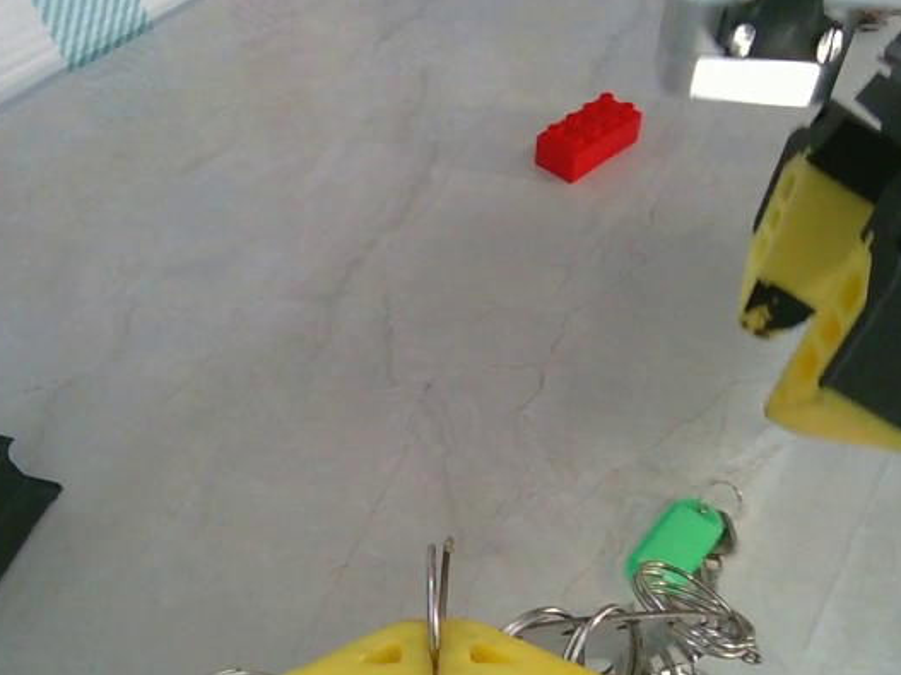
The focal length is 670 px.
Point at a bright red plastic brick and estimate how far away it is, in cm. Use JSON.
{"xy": [595, 134], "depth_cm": 39.9}
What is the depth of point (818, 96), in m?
0.16
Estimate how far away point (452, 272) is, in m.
0.37
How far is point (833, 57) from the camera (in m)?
0.15
